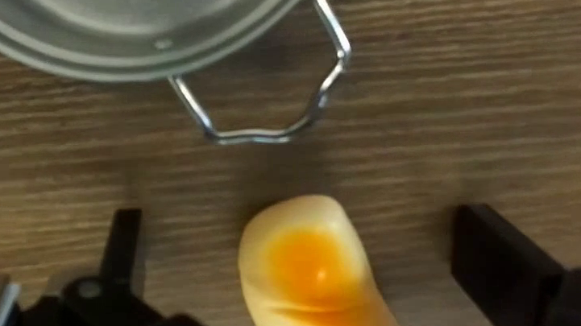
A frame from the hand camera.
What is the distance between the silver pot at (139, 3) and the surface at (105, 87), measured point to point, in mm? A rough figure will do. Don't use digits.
Twenty-four millimetres.
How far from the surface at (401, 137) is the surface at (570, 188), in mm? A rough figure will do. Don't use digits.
Forty-nine millimetres.
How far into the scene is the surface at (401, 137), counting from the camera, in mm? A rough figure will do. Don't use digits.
One hundred sixty-five millimetres.
